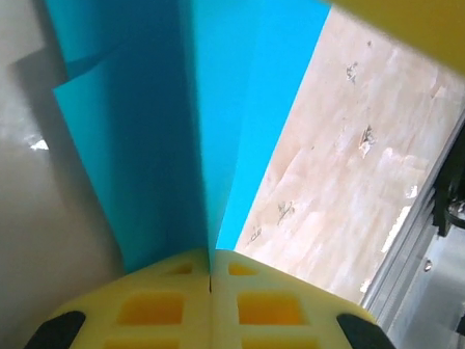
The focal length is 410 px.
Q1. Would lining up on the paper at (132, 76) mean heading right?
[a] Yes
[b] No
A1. [b]

